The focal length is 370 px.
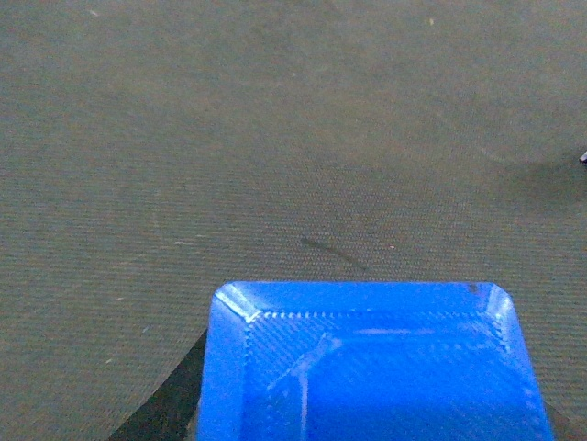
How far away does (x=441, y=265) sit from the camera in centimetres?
19.3

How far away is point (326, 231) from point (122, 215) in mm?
112

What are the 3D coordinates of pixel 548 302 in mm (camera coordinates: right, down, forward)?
(123, 36, 185)

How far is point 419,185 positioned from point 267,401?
0.628ft

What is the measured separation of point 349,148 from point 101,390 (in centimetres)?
18.7

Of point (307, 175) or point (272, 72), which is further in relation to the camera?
point (272, 72)

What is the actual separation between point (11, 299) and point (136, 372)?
2.88 inches

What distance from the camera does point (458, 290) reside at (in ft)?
0.22

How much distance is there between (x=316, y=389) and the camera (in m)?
0.06

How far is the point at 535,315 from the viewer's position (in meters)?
0.18

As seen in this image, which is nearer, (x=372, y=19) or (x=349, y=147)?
(x=349, y=147)

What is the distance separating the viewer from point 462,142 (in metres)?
0.25

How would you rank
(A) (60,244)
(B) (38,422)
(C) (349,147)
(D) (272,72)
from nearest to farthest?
(B) (38,422) → (A) (60,244) → (C) (349,147) → (D) (272,72)

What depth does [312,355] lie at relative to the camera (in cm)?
6.0

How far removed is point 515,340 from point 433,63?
0.964 ft

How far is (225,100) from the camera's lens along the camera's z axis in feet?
0.86

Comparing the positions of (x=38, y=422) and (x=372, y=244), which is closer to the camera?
(x=38, y=422)

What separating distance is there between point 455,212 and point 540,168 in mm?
74

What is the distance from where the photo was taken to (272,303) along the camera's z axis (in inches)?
2.56

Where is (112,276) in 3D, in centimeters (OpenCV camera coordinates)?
(-9.4, 2.3, 18.3)

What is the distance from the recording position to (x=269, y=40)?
31.2cm

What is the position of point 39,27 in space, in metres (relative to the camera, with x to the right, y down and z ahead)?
(-0.219, -0.170, 0.309)

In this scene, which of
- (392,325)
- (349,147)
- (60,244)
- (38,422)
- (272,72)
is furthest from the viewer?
(272,72)
